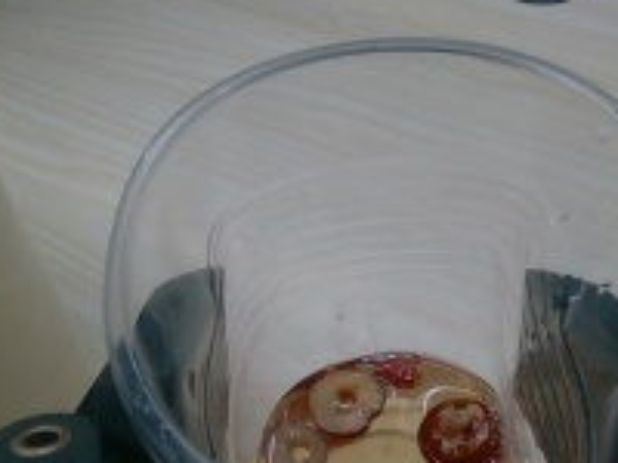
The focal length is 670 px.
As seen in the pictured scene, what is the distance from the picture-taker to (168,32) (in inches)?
15.18

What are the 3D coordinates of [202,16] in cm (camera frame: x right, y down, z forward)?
(-6.1, -12.3, 39.4)

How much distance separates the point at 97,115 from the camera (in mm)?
334

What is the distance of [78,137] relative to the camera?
32.3cm

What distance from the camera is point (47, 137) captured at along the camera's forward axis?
1.065 feet

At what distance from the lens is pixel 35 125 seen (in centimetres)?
33.2

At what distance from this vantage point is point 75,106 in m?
0.341

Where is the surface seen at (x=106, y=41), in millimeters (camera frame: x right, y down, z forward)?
(-113, -106, 383)

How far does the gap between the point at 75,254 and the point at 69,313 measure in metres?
0.030

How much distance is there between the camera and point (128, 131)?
0.323 m

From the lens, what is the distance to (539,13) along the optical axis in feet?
1.215

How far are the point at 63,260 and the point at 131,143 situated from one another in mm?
74

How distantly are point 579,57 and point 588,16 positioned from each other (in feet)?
0.132
